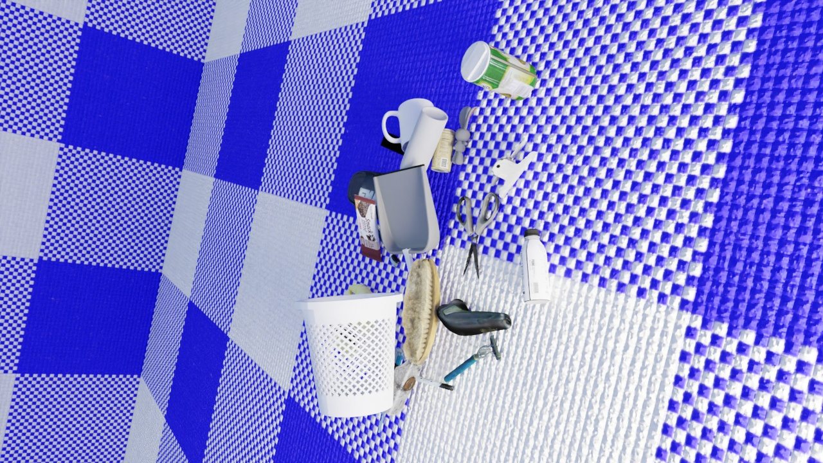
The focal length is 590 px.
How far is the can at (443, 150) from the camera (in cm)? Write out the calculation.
Opposite edges: (449, 128), (439, 172)
Physical size parallel to the image plane ≈ 8.7 cm
Size in pixels = √((449 − 439)² + (172 − 128)²) = 45 px
Depth = focal length × physical size ÷ size in pixels = 590 × 8.7 ÷ 45 = 114.1 cm
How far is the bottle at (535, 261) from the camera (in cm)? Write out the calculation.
Opposite edges: (533, 228), (537, 303)
Physical size parallel to the image plane ≈ 11.6 cm
Size in pixels = √((537 − 533)² + (303 − 228)²) = 75 px
Depth = focal length × physical size ÷ size in pixels = 590 × 11.6 ÷ 75 = 91.3 cm
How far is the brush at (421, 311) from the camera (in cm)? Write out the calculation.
Opposite edges: (426, 258), (415, 364)
Physical size parallel to the image plane ≈ 19.3 cm
Size in pixels = √((426 − 415)² + (364 − 258)²) = 107 px
Depth = focal length × physical size ÷ size in pixels = 590 × 19.3 ÷ 107 = 106.4 cm
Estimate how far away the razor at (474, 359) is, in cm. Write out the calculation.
Opposite edges: (444, 382), (495, 336)
Physical size parallel to the image plane ≈ 11.8 cm
Size in pixels = √((495 − 444)² + (382 − 336)²) = 69 px
Depth = focal length × physical size ÷ size in pixels = 590 × 11.8 ÷ 69 = 100.9 cm
